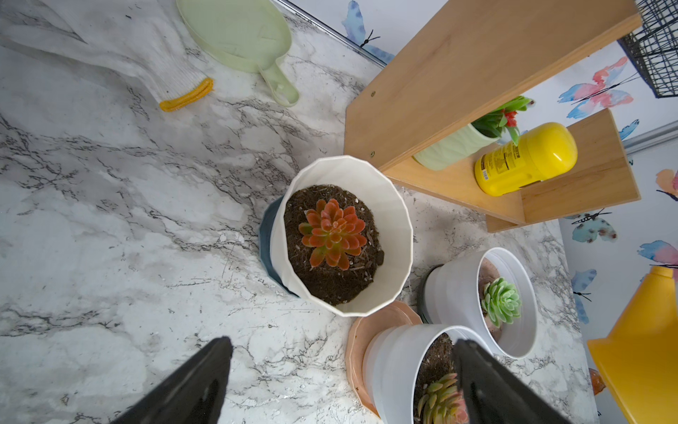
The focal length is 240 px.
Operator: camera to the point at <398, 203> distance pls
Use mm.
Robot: 255 mm.
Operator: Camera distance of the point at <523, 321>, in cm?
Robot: 33.9 cm or so.
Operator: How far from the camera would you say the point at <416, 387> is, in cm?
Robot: Its depth is about 25.8 cm.
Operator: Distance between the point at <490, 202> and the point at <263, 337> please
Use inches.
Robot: About 16.3 in, straight-line.
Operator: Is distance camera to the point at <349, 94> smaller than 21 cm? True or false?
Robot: False.
